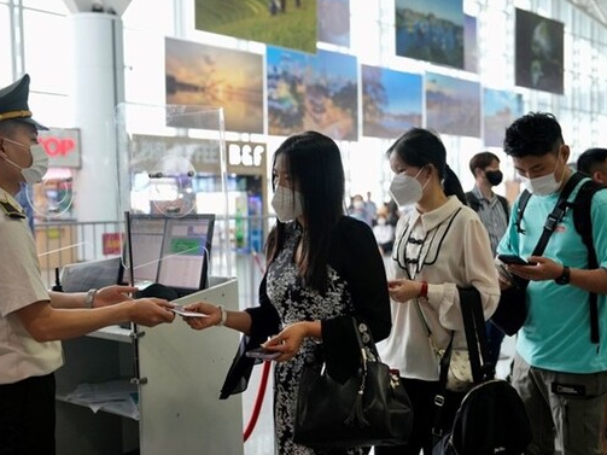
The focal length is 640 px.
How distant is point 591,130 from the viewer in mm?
20764

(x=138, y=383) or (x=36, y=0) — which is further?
(x=36, y=0)

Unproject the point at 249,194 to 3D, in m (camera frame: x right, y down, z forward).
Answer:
(-0.85, -0.51, 10.00)

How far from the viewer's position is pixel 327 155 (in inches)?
68.1

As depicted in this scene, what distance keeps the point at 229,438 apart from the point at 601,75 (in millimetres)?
21971

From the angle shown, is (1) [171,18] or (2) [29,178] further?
(1) [171,18]

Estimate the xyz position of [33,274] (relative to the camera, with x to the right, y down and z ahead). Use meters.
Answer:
(-0.68, 0.12, 1.61)

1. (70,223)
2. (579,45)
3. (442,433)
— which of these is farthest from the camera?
(579,45)

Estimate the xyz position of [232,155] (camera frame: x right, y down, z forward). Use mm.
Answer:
(-1010, -1026, 9060)

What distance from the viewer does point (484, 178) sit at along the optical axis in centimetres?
440

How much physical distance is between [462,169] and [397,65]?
327 centimetres

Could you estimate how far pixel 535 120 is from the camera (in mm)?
2058

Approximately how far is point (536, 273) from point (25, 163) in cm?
150

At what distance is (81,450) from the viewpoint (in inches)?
102

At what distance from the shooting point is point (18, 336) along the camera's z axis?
5.42 feet

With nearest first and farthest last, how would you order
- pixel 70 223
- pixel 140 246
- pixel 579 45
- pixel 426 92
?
1. pixel 140 246
2. pixel 70 223
3. pixel 426 92
4. pixel 579 45

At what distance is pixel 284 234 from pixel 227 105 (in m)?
7.87

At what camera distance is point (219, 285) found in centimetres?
238

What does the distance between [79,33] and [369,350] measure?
22.7ft

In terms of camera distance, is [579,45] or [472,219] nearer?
[472,219]

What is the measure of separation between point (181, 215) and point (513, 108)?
579 inches

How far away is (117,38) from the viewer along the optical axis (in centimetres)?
764

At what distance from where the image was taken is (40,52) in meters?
8.52
